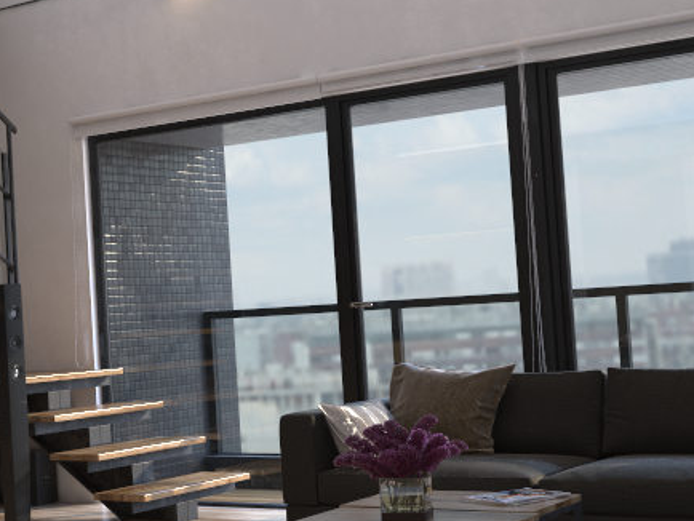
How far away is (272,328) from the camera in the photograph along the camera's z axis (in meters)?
7.27

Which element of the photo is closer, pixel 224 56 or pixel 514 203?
pixel 514 203

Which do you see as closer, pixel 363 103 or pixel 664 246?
pixel 664 246

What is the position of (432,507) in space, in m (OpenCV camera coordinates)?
(0.25, 0.73, 4.28)

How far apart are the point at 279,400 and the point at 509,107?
1.88m

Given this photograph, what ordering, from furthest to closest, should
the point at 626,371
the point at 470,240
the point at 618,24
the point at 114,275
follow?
the point at 114,275
the point at 470,240
the point at 618,24
the point at 626,371

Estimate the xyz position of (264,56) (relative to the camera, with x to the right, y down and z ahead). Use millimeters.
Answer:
(-419, -1037, 7211)

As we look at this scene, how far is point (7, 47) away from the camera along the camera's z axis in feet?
26.5

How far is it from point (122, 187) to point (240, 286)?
3.13ft

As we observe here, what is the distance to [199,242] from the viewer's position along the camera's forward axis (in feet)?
24.6

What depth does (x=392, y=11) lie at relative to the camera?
6856 millimetres

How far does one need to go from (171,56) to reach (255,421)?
198 centimetres

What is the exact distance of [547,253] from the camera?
6.51 m

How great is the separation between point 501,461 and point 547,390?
525 mm

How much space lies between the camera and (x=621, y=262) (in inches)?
252

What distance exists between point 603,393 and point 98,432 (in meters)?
2.65

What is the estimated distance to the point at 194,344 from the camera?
24.6ft

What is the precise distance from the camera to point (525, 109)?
258 inches

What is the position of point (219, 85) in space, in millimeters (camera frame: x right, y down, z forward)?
(-660, -911, 7348)

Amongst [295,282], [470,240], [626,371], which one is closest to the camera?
[626,371]

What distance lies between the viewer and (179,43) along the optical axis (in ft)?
24.5

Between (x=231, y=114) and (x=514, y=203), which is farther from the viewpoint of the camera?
(x=231, y=114)

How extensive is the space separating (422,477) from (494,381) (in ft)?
5.83
